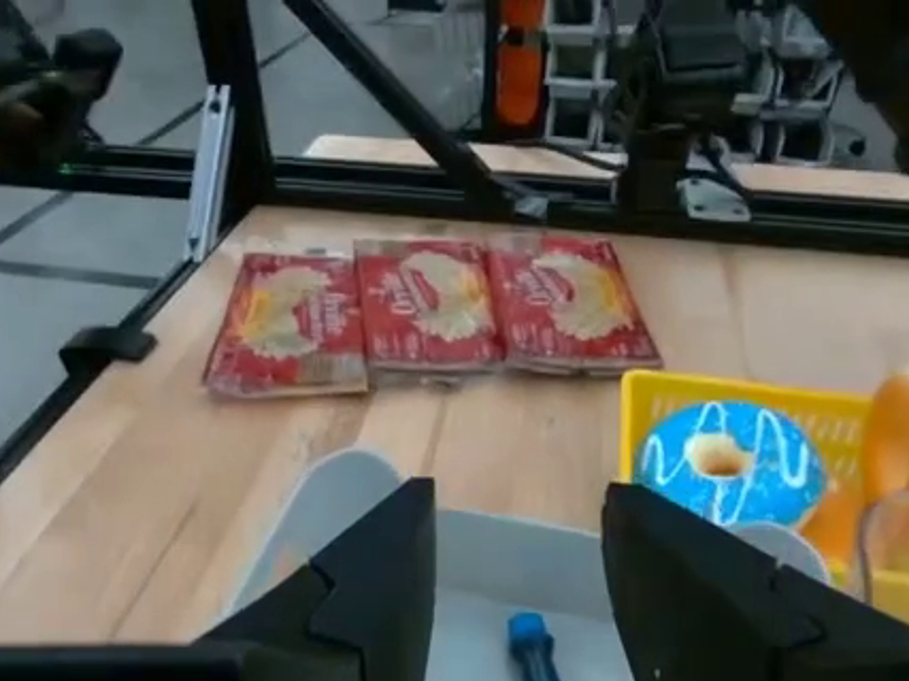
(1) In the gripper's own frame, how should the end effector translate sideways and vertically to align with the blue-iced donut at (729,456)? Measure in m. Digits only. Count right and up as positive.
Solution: 0.117, -0.086
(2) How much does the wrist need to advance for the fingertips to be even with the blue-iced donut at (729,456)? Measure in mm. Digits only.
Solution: 189
